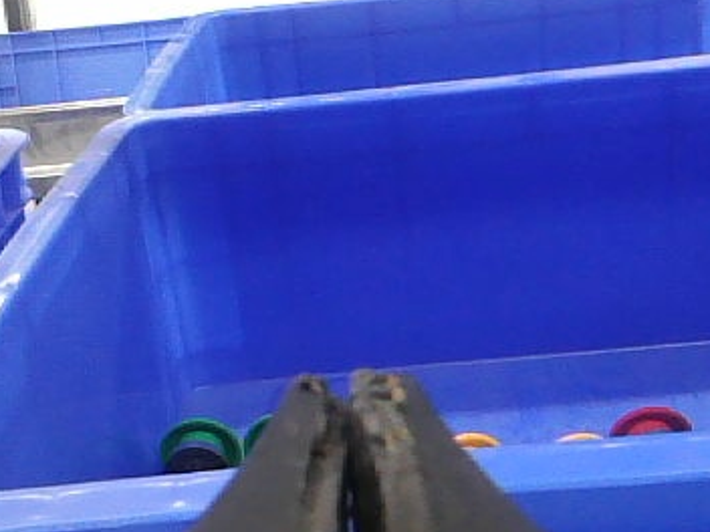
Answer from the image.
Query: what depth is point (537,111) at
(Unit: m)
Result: 0.494 meters.
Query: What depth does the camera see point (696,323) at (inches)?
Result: 21.5 inches.
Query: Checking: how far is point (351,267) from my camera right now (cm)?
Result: 52.7 centimeters.
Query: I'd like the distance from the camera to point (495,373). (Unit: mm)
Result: 541 millimeters.
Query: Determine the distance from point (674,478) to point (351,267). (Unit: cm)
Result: 32.9 centimeters.
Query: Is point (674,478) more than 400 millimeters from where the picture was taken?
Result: No.
